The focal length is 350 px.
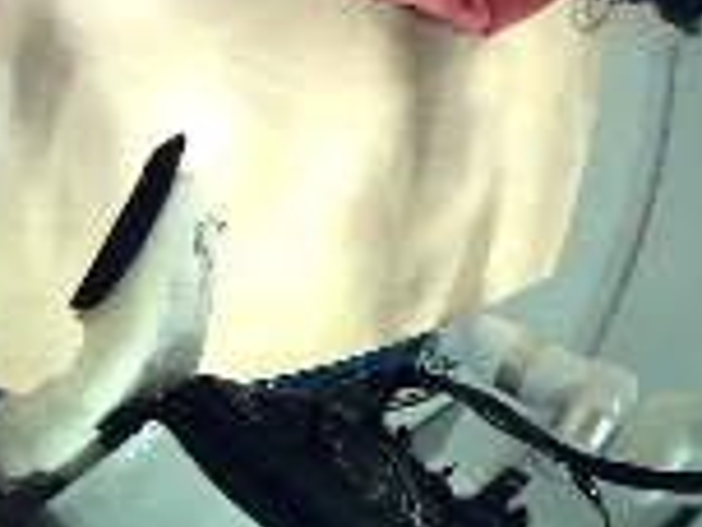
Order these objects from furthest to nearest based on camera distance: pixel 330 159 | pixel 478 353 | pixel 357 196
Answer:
pixel 478 353 → pixel 357 196 → pixel 330 159

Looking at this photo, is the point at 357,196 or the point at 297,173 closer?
the point at 297,173

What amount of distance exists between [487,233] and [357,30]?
344mm

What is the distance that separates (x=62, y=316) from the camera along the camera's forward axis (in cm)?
18.9

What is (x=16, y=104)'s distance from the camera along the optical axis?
0.376ft

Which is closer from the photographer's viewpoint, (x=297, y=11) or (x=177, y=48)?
(x=177, y=48)

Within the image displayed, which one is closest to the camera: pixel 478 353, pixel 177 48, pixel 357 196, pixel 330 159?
pixel 177 48

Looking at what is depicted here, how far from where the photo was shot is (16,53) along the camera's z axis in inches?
3.97

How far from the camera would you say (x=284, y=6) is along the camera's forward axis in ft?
0.557

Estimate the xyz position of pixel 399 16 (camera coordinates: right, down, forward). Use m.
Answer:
(0.044, -0.186, 0.225)

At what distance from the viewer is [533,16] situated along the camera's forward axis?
0.357 m

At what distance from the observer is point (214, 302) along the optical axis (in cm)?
25.2

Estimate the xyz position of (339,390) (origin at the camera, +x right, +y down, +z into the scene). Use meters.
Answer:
(-0.013, 0.176, 0.506)

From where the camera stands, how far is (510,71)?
36.2 cm

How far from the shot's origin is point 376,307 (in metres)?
0.380

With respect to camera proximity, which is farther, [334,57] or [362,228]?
[362,228]

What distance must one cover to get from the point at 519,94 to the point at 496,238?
0.666 feet

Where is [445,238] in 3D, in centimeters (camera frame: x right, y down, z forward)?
(10.7, -2.5, 40.7)

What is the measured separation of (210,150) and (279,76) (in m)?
0.065

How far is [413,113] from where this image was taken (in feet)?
0.933

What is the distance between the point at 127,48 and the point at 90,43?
2.0 cm

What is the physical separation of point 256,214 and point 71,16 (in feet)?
0.549

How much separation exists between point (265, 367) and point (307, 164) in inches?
7.37
